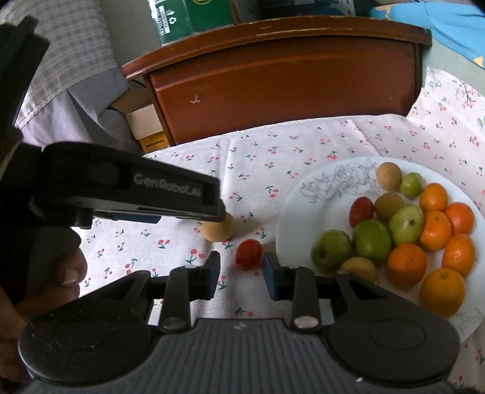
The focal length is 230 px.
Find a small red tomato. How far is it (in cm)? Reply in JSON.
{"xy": [249, 254], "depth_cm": 16.4}
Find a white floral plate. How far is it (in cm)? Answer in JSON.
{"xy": [291, 209], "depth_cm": 18.4}
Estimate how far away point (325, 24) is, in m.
0.208
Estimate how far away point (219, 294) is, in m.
0.157
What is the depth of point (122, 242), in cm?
22.3
